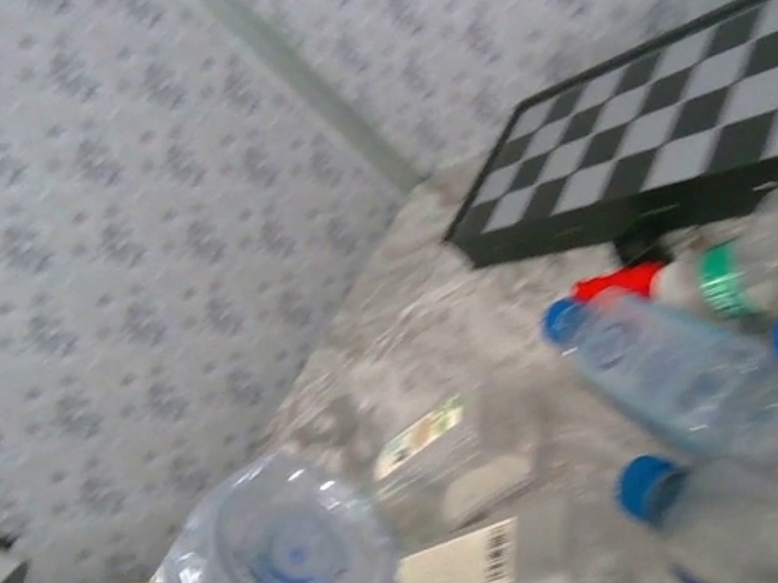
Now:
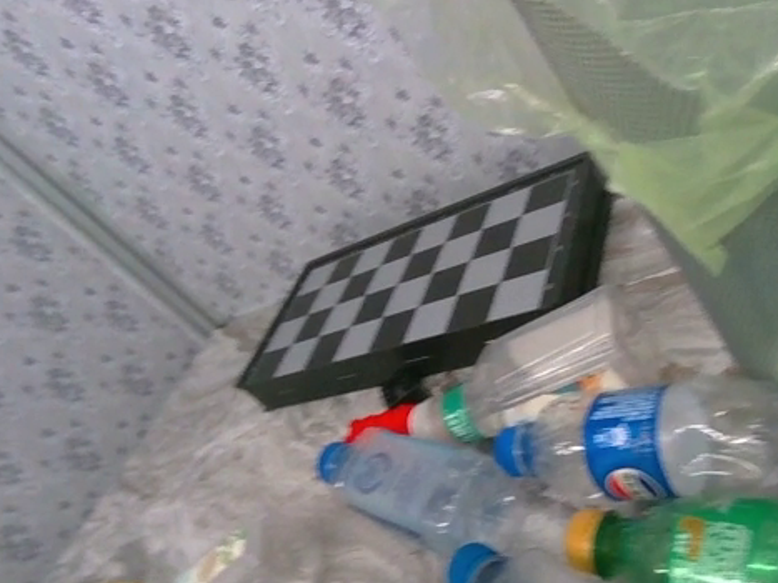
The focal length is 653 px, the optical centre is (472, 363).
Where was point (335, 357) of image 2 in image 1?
[556, 208]
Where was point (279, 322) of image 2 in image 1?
[487, 171]
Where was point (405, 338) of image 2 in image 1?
[646, 184]
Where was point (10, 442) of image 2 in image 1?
[233, 294]
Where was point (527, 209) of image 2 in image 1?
out of view
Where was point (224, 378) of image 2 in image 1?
[427, 235]
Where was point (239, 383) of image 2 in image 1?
[445, 239]
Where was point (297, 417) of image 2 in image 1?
[508, 277]
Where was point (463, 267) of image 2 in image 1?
[726, 91]
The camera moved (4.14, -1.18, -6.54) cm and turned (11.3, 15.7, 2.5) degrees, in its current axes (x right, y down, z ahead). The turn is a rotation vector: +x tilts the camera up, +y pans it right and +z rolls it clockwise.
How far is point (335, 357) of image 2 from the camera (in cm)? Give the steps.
Match in image 1: (556, 208)
Lens distortion: small
Without the rotation = (556, 208) rotated by (-11.3, -15.7, -2.5) degrees = (372, 340)
Parallax in x = 372 − 335 = 37 px
Pixels from centre = 372 − 472 = -100 px
Depth = (focal length × move right − pixels from centre × move ahead) ÷ parallax = (653 × 4.14 − (-100) × (-6.54)) ÷ 37 = (2703.42 − 654) ÷ 37 = 2049.42 ÷ 37 = 55.4 cm
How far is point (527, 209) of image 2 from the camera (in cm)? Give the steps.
Match in image 1: out of view, so can't triangulate
Depth by eye ≈ 53.5 cm
